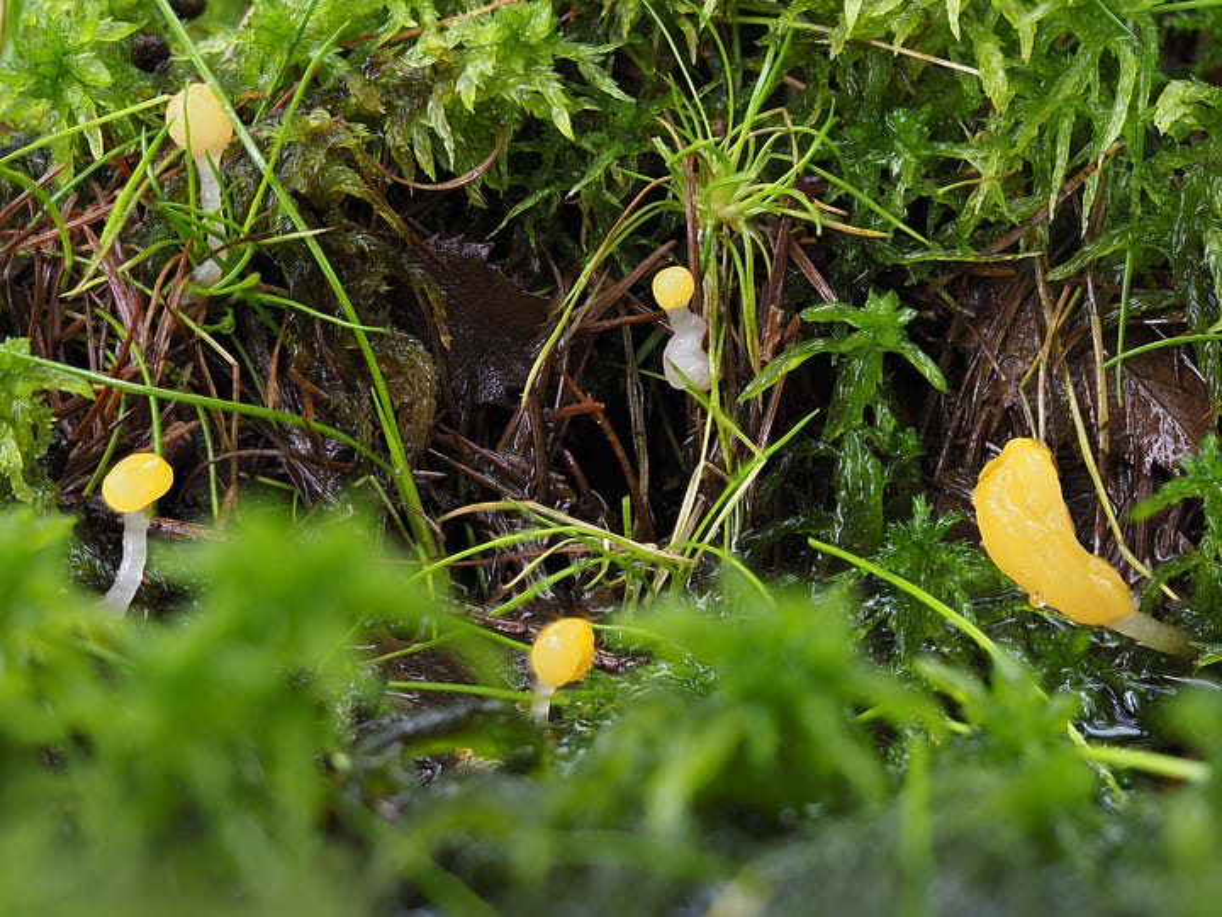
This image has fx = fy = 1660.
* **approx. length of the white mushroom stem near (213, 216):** 1.4 centimetres.
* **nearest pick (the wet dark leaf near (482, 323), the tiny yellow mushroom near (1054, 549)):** The tiny yellow mushroom.
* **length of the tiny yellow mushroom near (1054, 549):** 2.4 centimetres.
